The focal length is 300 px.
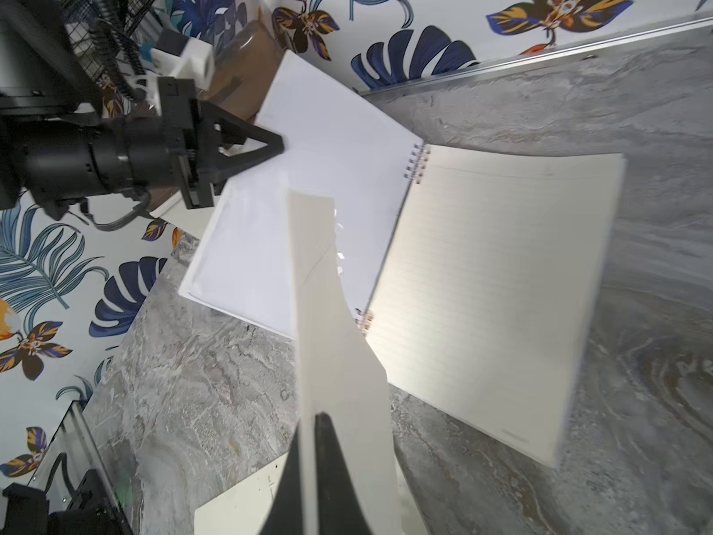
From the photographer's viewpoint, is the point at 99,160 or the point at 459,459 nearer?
the point at 99,160

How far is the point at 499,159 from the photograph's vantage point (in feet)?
1.221

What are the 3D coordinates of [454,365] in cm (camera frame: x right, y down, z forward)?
(9.0, 8.6, 29.8)

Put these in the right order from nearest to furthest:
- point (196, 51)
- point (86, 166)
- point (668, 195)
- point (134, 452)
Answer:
point (86, 166) < point (196, 51) < point (668, 195) < point (134, 452)

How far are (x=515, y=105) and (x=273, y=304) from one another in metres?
0.369

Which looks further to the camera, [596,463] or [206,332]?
[206,332]

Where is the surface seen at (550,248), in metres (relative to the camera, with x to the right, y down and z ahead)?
(0.179, -0.017, 0.307)

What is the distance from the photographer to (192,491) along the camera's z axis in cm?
36.3

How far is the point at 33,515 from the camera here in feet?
1.069

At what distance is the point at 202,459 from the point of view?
37.6cm

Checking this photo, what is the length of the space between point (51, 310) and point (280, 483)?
73.4 cm

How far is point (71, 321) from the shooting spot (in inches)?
21.39

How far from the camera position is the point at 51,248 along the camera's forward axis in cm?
50.1

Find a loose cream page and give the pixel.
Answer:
(328, 302)

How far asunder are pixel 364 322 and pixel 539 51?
40.0 cm

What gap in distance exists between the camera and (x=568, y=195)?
1.054ft

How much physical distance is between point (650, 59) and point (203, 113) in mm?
450

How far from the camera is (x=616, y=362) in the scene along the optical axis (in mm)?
254
